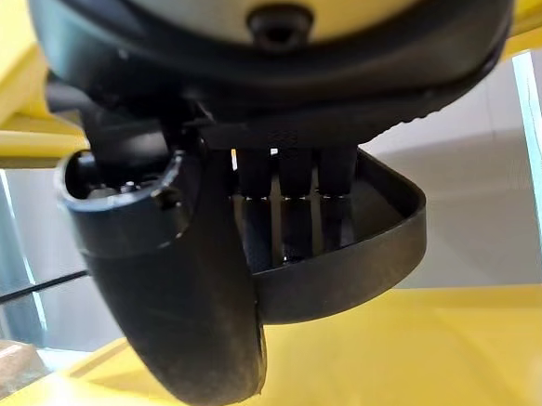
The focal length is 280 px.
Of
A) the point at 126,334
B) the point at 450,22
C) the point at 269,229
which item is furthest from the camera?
the point at 269,229

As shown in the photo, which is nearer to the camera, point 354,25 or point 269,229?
point 354,25

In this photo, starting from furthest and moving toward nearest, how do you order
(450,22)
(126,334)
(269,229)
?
(269,229) > (126,334) > (450,22)

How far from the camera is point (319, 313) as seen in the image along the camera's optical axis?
8.8 cm

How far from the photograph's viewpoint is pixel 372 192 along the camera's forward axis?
133 millimetres

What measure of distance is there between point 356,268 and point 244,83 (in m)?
0.06

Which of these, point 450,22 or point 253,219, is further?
point 253,219

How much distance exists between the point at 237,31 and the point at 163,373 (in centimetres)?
7.7

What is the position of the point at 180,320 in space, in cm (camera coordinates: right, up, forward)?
(-2.1, -2.7, 6.4)

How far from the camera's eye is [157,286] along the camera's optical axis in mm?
59

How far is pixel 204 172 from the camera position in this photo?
0.06 m

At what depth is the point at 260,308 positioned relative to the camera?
0.266 feet

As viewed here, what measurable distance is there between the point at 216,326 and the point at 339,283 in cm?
4.0

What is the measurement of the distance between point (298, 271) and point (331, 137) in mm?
39

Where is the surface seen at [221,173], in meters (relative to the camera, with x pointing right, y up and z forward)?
(-0.013, 0.008, 0.071)

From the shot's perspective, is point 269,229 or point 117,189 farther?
point 269,229

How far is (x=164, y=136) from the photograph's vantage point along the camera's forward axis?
0.06 metres

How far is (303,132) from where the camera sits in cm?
6.7

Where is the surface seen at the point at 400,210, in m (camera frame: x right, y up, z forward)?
(0.058, -0.003, 0.129)

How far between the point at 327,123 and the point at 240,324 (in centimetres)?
5.4

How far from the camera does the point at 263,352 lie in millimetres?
93

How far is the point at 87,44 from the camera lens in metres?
0.05
